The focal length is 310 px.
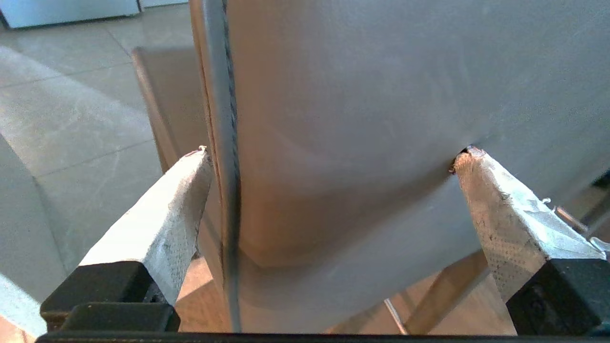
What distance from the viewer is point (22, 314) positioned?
0.45m

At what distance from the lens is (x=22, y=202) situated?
68.5 centimetres

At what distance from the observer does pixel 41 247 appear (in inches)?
24.89

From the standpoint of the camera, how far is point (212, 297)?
2.451ft

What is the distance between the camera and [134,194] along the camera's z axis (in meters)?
0.94

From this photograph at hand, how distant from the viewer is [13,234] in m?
0.52

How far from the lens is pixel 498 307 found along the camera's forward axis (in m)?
0.88

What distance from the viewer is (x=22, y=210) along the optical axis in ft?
2.12

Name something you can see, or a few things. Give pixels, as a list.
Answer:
- backrest (358, 95)
